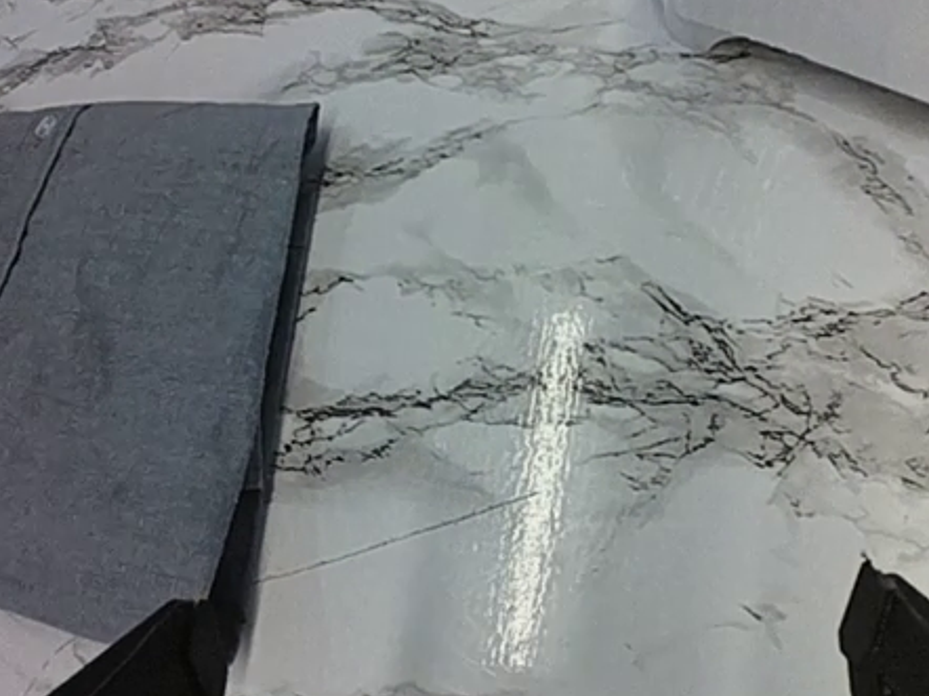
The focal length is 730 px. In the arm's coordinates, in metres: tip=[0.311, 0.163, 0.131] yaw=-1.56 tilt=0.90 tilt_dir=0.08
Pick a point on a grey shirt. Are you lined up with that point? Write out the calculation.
Grey shirt: at (68, 331)
Where the gripper would land if lowered vertically: (550, 626)
Offset right in the image ≈ -0.168 m
Offset up in the image ≈ 0.090 m
Image right, in the arm's axes = (cos(yaw), sin(yaw)) = (cos(-1.56), sin(-1.56)) = (0.011, -1.000)
Image up, in the arm's axes = (-sin(yaw), cos(yaw)) = (1.000, 0.011)
Move = offset right × image right + offset up × image up = -0.168 × (0.011, -1.000) + 0.090 × (1.000, 0.011) = (0.088, 0.169) m
New position = tip + move = (0.311, 0.163) + (0.088, 0.169) = (0.399, 0.332) m
Distance to move = √(0.088² + 0.169²) = 0.191 m
Lined up (within 0.02 m)? 0.191 ≥ 0.02, so no
